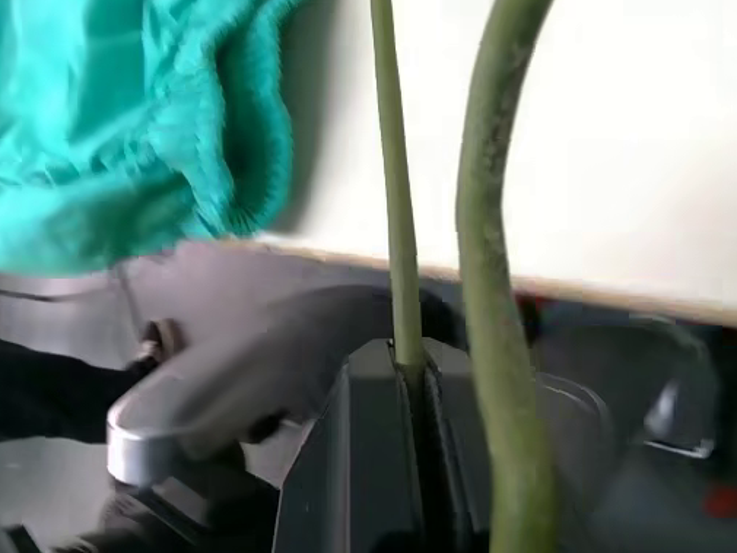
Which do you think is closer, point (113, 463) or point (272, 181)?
point (272, 181)

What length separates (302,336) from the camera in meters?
0.467

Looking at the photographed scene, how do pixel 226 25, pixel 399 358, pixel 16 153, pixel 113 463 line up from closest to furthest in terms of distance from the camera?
1. pixel 399 358
2. pixel 226 25
3. pixel 16 153
4. pixel 113 463

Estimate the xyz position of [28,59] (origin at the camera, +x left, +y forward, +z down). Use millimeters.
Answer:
(161, 267, -103)

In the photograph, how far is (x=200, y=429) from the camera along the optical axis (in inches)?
14.62

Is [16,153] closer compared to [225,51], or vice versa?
[225,51]

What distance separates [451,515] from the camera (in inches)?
2.41

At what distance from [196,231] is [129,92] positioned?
0.226 ft

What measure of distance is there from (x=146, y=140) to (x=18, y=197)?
7.6cm

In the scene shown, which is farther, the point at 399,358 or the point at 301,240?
the point at 301,240

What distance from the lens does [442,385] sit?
7.4 cm

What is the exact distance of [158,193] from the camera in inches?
8.20

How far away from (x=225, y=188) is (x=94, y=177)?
70mm

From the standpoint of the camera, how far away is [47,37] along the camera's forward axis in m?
0.252

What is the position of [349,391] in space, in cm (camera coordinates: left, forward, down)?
(0.2, 7.3, 1.5)

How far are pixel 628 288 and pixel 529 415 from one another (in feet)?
0.309

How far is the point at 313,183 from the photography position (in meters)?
0.194

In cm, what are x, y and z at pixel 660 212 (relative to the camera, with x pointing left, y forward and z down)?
(-6.7, 13.5, -1.5)

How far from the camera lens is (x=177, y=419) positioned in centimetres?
36.9

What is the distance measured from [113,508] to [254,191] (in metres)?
0.155

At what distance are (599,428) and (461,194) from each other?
0.322m

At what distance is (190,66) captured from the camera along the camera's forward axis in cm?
18.5

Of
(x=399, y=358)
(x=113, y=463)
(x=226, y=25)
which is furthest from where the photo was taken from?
(x=113, y=463)
